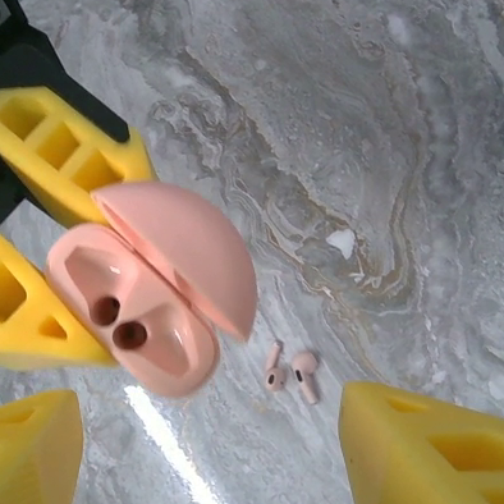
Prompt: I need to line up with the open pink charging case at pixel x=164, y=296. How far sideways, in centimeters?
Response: Roughly 0.9 centimetres left.

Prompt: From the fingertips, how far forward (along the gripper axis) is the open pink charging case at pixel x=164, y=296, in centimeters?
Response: About 1.8 centimetres along the axis.

